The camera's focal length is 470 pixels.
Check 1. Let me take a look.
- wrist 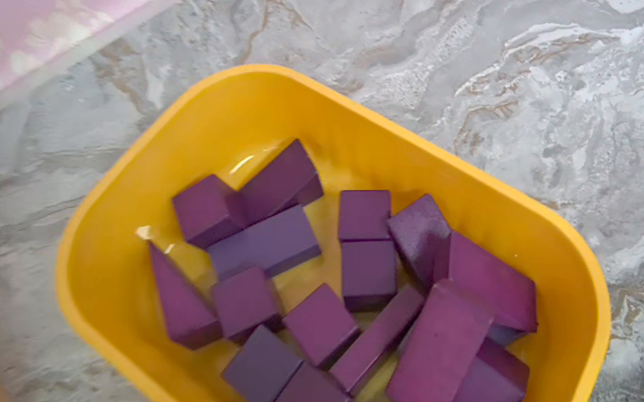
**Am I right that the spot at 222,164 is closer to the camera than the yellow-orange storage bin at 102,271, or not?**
no

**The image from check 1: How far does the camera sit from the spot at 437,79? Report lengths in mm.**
approximately 336 mm

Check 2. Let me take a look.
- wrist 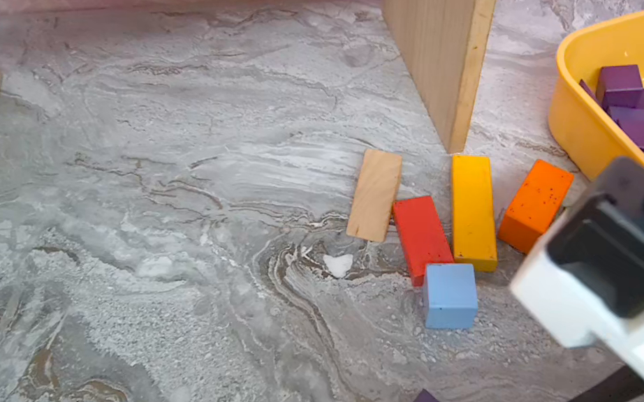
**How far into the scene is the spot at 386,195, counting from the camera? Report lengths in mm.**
approximately 346 mm

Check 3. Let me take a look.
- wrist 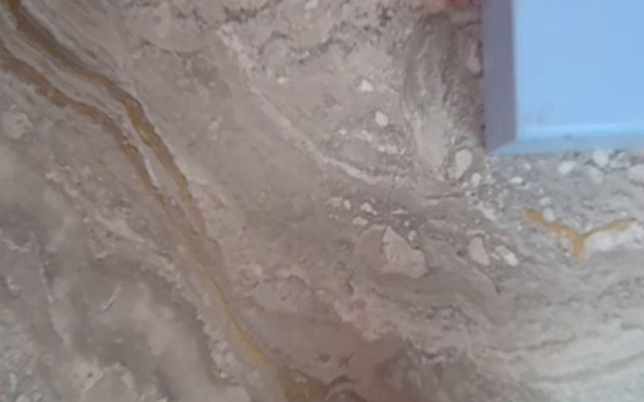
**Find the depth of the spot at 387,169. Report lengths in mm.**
approximately 95 mm

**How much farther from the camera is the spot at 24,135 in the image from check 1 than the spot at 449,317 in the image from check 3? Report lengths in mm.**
275 mm

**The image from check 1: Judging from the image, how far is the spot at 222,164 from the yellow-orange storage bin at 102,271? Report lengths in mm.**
approximately 92 mm

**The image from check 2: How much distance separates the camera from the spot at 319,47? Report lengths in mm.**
approximately 480 mm

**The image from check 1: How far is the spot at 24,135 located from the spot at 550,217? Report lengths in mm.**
approximately 359 mm

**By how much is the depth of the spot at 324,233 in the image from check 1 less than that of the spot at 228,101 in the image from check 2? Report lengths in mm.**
148 mm

